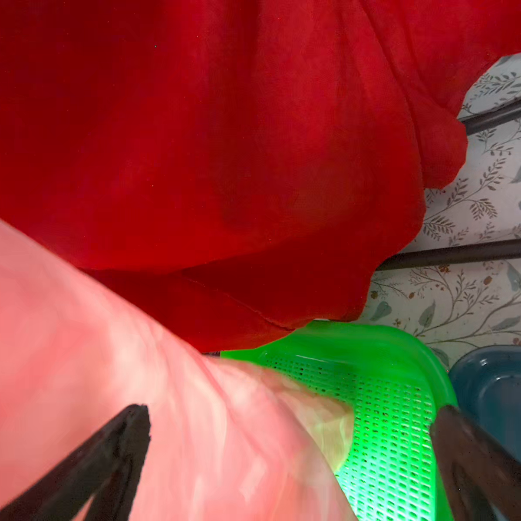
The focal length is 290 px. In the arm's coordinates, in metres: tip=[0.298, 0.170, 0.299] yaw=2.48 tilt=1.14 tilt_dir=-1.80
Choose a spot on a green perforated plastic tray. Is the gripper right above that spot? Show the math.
Green perforated plastic tray: at (385, 407)
Spot straight below the gripper: (496, 429)
Error right in the image ≈ -0.110 m
Error up in the image ≈ 0.021 m
Image right, in the arm's axes = (cos(yaw), sin(yaw)) = (cos(2.48), sin(2.48)) = (-0.789, 0.614)
Image up, in the arm's axes = (-sin(yaw), cos(yaw)) = (-0.614, -0.789)
Move = error right · image right + error up · image up = -0.110 · (-0.789, 0.614) + 0.021 · (-0.614, -0.789) = (0.074, -0.084) m
Goal = tip + move = (0.298, 0.170) + (0.074, -0.084) = (0.372, 0.086) m
Length of the move = √(0.074² + (-0.084)²) = 0.112 m
Lined up (within 0.02 m)? 0.112 ≥ 0.02, so no
